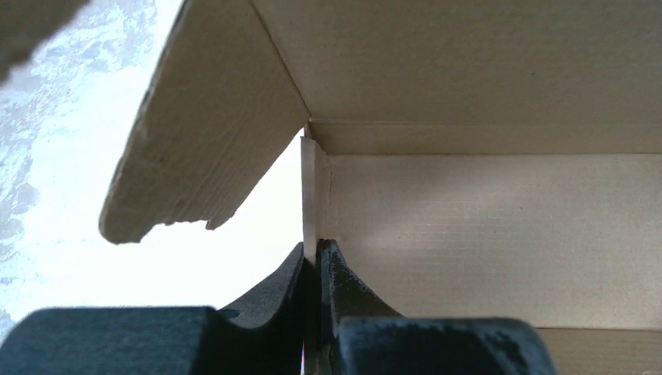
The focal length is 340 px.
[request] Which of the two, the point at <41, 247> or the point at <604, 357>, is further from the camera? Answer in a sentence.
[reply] Of the two, the point at <41, 247> and the point at <604, 357>, the farther is the point at <41, 247>.
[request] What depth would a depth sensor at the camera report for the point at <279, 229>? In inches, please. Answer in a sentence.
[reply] Along the camera's viewing axis, the point at <279, 229> is 7.4 in out.
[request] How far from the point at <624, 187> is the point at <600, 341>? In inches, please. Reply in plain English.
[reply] Straight-line distance, the point at <600, 341> to the point at <624, 187>: 3.0 in.
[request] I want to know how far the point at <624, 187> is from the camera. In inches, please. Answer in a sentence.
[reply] In camera coordinates, the point at <624, 187> has a depth of 6.6 in.
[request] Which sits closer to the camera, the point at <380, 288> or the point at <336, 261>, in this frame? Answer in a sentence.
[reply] In this photo, of the point at <380, 288> and the point at <336, 261>, the one closer to the camera is the point at <336, 261>.
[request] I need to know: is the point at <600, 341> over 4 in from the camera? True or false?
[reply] True
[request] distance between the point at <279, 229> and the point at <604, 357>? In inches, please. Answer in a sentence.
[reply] The actual distance between the point at <279, 229> and the point at <604, 357> is close to 6.8 in.
